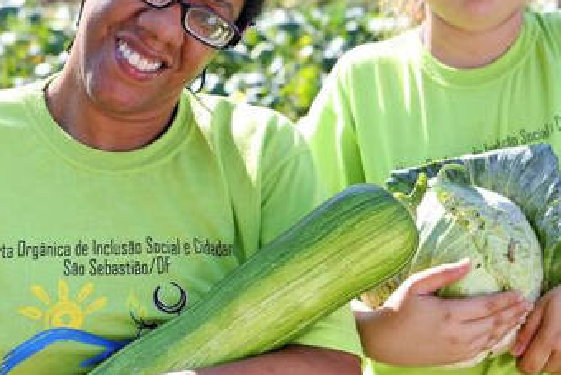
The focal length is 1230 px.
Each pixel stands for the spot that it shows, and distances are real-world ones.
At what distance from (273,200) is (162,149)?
212 mm

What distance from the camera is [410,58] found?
2.54 meters

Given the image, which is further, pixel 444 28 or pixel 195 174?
pixel 444 28

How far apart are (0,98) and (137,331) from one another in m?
0.47

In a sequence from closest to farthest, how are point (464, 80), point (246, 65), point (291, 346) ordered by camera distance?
point (291, 346)
point (464, 80)
point (246, 65)

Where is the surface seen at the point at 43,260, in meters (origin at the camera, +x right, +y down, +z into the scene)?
(-0.39, 0.12, 2.03)

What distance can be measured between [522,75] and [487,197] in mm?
400

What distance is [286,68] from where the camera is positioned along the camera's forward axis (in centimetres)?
645

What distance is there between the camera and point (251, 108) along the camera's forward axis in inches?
87.1

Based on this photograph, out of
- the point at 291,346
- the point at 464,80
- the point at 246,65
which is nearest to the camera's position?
the point at 291,346

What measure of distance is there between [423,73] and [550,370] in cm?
64

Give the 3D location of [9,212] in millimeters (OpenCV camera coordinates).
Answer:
(-451, 41, 2034)

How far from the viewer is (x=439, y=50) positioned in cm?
253

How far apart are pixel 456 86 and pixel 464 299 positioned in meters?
0.52

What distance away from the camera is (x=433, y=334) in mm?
2164

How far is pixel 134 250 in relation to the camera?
2064mm

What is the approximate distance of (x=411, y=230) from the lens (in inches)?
81.2

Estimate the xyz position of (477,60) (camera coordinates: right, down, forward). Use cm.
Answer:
(40, -26, 251)

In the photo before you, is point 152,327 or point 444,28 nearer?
point 152,327

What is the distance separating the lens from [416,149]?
2429 millimetres

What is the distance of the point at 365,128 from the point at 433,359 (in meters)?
0.51

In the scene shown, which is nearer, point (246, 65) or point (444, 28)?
point (444, 28)

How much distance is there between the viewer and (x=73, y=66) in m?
2.13
